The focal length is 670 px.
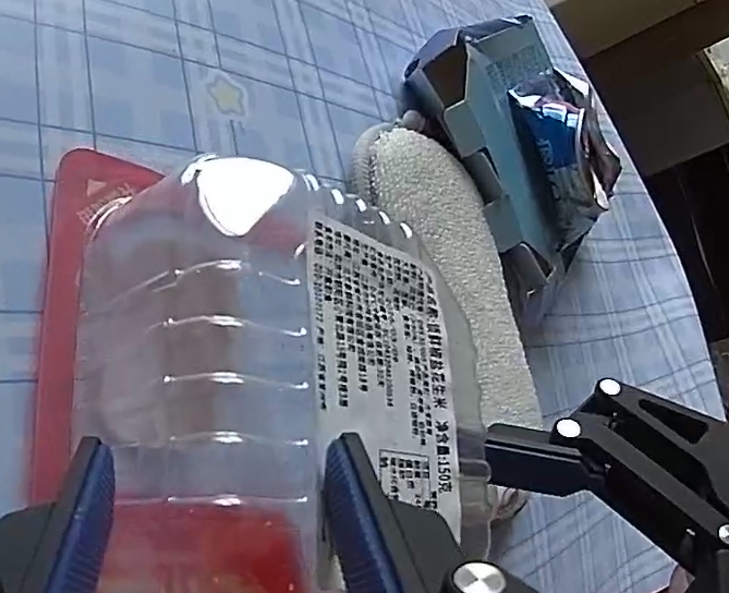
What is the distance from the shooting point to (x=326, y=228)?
0.136 meters

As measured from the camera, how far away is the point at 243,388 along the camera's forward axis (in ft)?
0.350

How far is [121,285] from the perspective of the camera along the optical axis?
0.124m

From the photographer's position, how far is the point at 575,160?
28.2 cm

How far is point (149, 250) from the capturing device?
119 mm

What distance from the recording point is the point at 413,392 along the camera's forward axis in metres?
0.144

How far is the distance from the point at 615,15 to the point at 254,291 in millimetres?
1872

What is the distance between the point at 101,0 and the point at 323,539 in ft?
0.512

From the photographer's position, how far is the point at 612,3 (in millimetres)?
1574

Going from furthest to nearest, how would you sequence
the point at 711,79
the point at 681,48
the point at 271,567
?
the point at 711,79 > the point at 681,48 > the point at 271,567

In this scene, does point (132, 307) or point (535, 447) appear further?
point (535, 447)

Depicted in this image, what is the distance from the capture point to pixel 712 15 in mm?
1762

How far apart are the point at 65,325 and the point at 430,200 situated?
13.6cm

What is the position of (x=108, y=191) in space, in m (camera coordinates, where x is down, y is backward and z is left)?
(-0.026, -0.154, 0.062)

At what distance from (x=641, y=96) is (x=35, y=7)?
139.42 inches

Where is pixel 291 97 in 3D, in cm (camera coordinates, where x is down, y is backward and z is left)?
(-6.8, -22.2, 2.4)

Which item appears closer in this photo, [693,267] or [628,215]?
[628,215]

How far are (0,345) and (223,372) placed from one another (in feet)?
0.177

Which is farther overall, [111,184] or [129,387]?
[111,184]

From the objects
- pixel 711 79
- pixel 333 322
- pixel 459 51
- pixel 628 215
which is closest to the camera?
pixel 333 322

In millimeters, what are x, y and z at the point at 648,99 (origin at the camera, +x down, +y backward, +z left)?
(-989, -3168, -1517)

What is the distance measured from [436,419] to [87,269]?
0.084 metres

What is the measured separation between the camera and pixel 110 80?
16.4 centimetres
